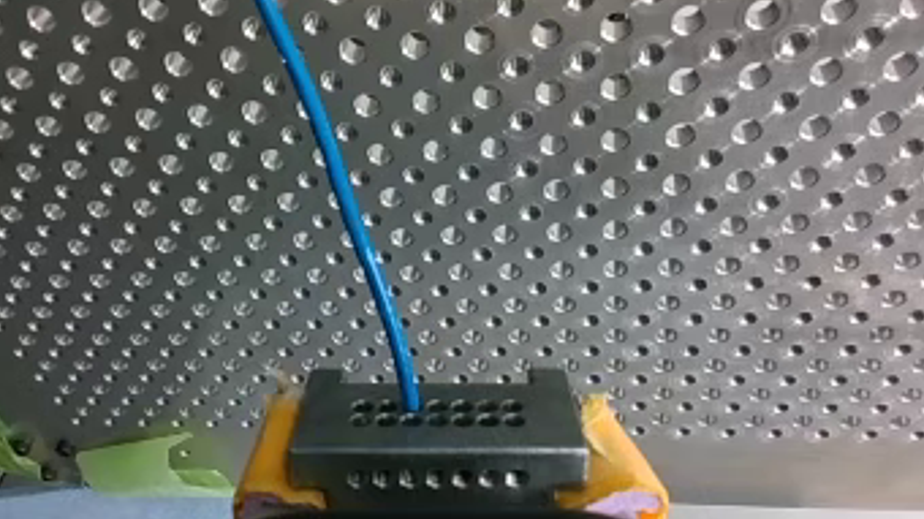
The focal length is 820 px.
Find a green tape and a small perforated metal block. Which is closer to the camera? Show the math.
Green tape: pixel (129, 468), depth ≈ 46.4 cm
Small perforated metal block: pixel (487, 449), depth ≈ 11.1 cm
Comparison: 11.1 < 46.4
Closer: small perforated metal block
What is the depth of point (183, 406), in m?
0.43
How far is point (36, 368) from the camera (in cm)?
42.0
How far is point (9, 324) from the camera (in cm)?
39.4
